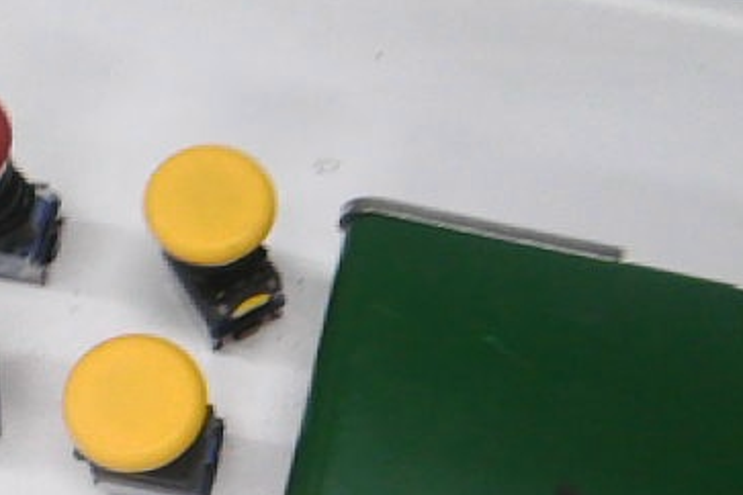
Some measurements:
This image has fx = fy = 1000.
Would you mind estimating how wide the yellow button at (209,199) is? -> I'd put it at 37 millimetres.
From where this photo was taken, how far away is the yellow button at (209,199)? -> 288 millimetres from the camera.
